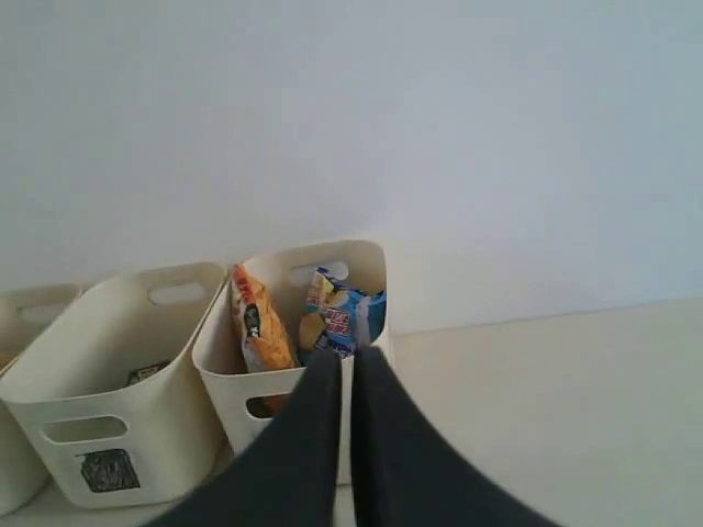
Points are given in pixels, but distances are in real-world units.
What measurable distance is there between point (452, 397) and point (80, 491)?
37.5 cm

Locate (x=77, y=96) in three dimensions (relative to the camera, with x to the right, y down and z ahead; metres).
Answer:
(-0.296, -0.157, 0.595)

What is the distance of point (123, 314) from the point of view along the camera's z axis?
27.30 inches

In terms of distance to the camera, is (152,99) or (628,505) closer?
(628,505)

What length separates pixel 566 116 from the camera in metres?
0.58

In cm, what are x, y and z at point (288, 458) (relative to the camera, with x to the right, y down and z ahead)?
(-0.8, 3.0, 7.5)

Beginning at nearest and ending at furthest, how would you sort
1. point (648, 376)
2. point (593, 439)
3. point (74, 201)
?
point (593, 439), point (648, 376), point (74, 201)

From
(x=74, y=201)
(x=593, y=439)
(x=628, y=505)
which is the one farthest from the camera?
(x=74, y=201)

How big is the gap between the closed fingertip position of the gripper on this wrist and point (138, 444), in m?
0.43

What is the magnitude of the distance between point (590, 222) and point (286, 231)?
0.36 meters

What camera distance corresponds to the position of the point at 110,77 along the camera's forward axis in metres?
0.58

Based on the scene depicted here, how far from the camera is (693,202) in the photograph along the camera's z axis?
0.62 metres

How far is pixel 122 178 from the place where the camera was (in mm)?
636

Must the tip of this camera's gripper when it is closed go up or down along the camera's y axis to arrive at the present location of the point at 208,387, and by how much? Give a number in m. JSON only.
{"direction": "down", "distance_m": 0.093}

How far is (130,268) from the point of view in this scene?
691 millimetres

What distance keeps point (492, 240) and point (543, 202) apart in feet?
0.24

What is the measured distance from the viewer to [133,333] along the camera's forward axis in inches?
27.56

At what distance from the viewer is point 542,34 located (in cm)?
55.0

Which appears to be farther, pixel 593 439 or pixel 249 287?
pixel 249 287

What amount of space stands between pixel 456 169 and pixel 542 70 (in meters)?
0.13

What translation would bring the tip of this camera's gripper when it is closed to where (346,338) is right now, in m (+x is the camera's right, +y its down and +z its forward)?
(-0.003, 0.070, 0.438)

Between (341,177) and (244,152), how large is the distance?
11.3cm

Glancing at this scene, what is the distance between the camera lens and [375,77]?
0.57 metres

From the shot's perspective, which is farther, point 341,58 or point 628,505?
point 341,58

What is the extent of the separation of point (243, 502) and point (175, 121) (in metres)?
0.59

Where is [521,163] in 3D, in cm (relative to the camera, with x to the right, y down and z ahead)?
(19.2, -8.7, 60.9)

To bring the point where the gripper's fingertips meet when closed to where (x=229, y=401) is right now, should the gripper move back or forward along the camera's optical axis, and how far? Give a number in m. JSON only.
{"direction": "forward", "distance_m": 0.338}
